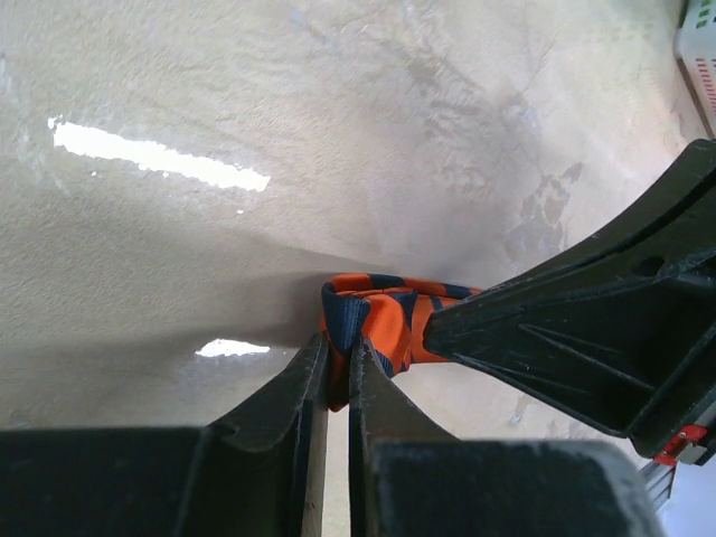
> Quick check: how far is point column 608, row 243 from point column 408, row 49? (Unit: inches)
Roughly 4.7 inches in a straight line.
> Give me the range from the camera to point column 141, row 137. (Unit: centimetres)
It's roughly 13.0 centimetres from the lens.
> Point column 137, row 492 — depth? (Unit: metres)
It's roughly 0.031 metres from the lens.
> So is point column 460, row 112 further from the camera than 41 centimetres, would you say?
no
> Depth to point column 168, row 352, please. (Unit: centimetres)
Approximately 14.5 centimetres.
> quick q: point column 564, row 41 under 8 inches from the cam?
no
